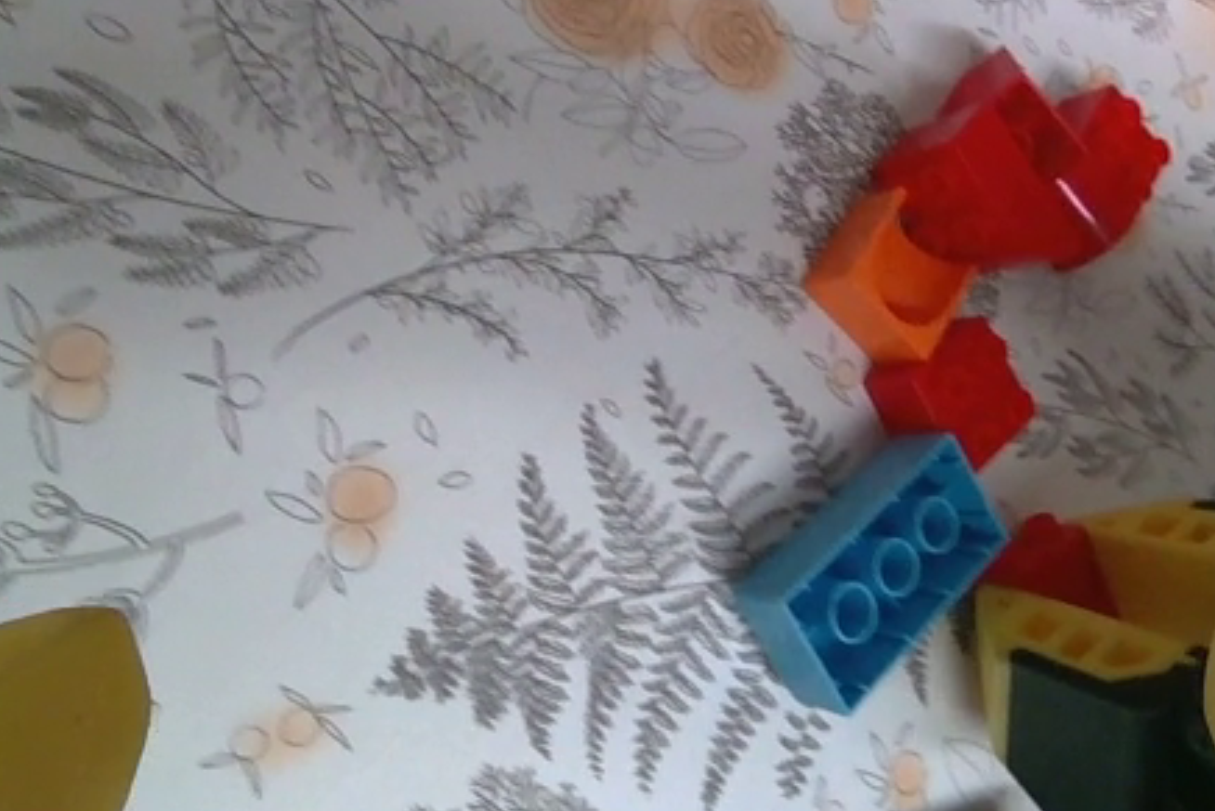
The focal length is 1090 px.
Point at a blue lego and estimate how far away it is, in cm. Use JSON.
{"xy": [868, 572], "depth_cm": 24.5}
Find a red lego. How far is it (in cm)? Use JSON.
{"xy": [962, 391], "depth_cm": 27.1}
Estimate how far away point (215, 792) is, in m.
0.192
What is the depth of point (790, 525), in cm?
26.3
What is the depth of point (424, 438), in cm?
22.2
